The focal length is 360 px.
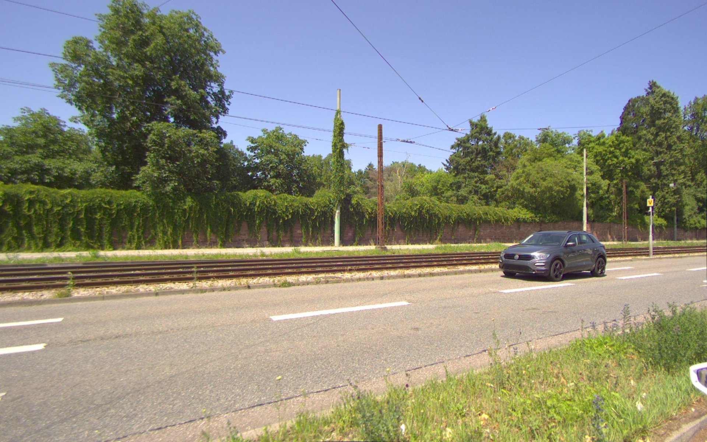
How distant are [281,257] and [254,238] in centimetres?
672

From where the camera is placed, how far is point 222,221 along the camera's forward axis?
21.1 meters

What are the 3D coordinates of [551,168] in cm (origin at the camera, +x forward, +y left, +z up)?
(3623, -1949, 525)

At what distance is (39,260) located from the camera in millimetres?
12751

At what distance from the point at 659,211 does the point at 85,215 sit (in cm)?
7046

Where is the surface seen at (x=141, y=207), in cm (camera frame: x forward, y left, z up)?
(1892, 1120, 79)

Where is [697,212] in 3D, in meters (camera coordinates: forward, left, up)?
(64.10, -60.40, 1.92)

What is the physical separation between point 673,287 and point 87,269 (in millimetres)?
16717

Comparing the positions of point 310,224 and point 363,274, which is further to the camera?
point 310,224

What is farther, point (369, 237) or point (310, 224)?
point (369, 237)

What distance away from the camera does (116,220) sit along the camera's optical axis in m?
18.4

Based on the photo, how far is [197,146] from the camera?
1959 cm

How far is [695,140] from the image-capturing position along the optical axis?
66438mm

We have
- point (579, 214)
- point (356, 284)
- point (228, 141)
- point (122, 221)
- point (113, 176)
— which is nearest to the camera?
point (356, 284)

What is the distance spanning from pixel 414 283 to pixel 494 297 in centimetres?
232

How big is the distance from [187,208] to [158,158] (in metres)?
2.95

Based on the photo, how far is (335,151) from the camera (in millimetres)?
24509

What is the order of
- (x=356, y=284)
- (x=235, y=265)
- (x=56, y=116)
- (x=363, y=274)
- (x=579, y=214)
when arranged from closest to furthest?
(x=356, y=284), (x=363, y=274), (x=235, y=265), (x=56, y=116), (x=579, y=214)

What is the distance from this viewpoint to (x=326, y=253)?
1734 cm

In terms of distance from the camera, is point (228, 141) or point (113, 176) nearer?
point (113, 176)

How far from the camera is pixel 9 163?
21.5m

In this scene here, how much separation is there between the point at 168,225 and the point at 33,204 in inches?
218

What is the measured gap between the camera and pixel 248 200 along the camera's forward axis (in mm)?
21707
